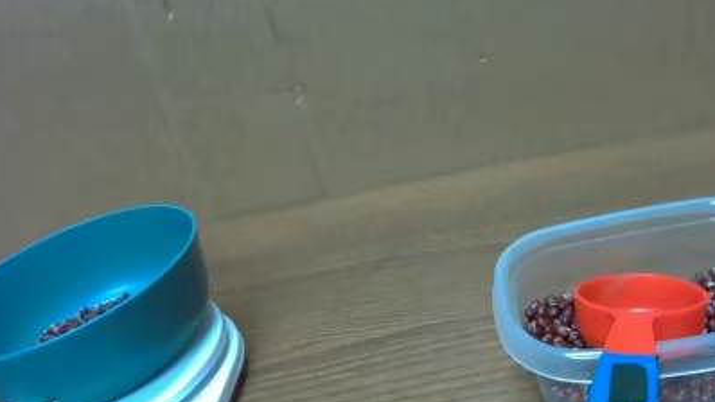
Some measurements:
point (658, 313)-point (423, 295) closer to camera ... point (658, 313)
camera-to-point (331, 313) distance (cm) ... 45
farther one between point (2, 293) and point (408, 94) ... point (408, 94)
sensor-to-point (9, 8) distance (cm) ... 62
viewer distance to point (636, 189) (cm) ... 48
